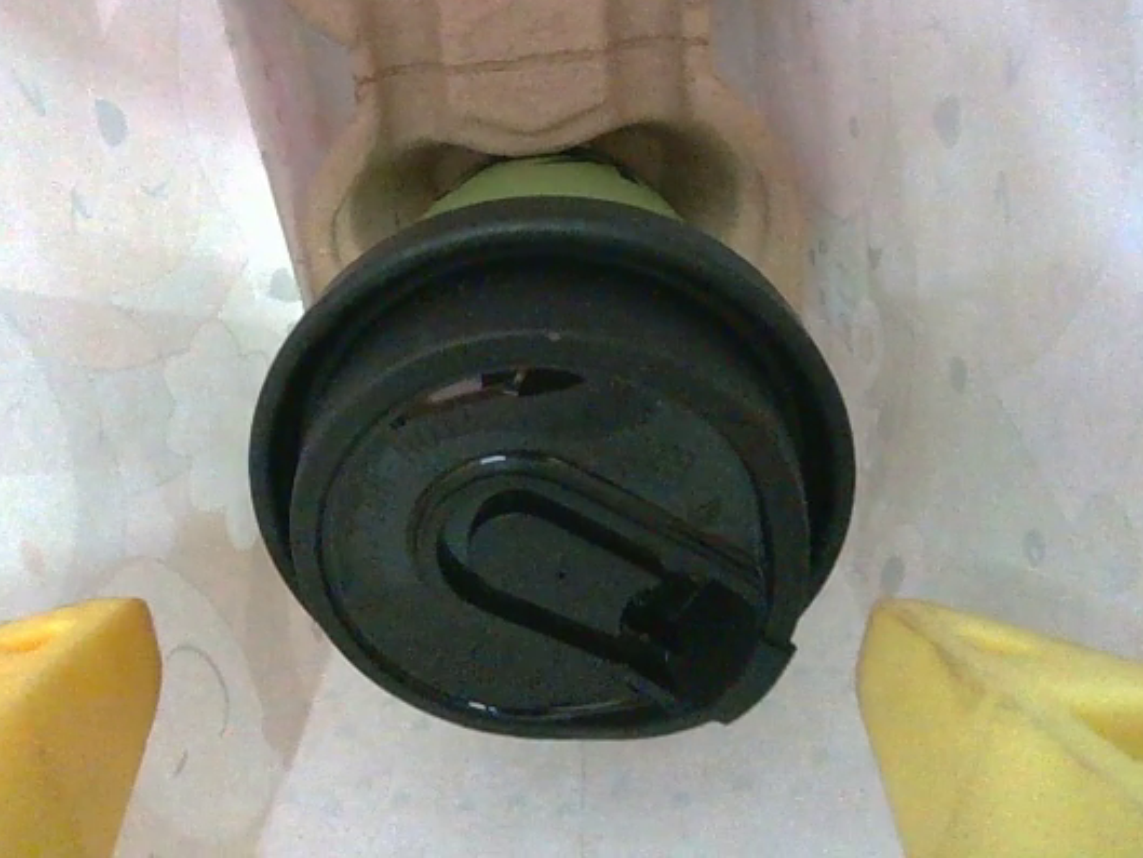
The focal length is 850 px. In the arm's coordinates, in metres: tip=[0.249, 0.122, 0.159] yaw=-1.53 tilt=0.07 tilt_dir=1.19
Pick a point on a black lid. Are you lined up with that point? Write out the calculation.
Black lid: at (545, 491)
Spot straight below the gripper: (518, 533)
Offset right in the image: about 0.003 m
Offset up in the image: about 0.008 m
Image right, in the arm's axes = (cos(yaw), sin(yaw)) = (cos(-1.53), sin(-1.53)) = (0.041, -0.999)
Image up, in the arm's axes = (-sin(yaw), cos(yaw)) = (0.999, 0.041)
Move = offset right * image right + offset up * image up = 0.003 * (0.041, -0.999) + 0.008 * (0.999, 0.041) = (0.008, -0.003) m
New position = tip + move = (0.249, 0.122) + (0.008, -0.003) = (0.257, 0.119) m
Length of the move = sqrt(0.008^2 + (-0.003)^2) = 0.009 m
Lined up (within 0.02 m)? 0.009 < 0.02, so yes
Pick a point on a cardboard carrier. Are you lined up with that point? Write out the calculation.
Cardboard carrier: at (523, 16)
Spot straight below the gripper: (518, 533)
Offset right in the image: about -0.004 m
Offset up in the image: about 0.058 m
Image right, in the arm's axes = (cos(yaw), sin(yaw)) = (cos(-1.53), sin(-1.53)) = (0.041, -0.999)
Image up, in the arm's axes = (-sin(yaw), cos(yaw)) = (0.999, 0.041)
Move = offset right * image right + offset up * image up = -0.004 * (0.041, -0.999) + 0.058 * (0.999, 0.041) = (0.058, 0.006) m
New position = tip + move = (0.249, 0.122) + (0.058, 0.006) = (0.307, 0.128) m
Length of the move = sqrt(0.058^2 + 0.006^2) = 0.058 m
Lined up (within 0.02 m)? 0.058 >= 0.02, so no
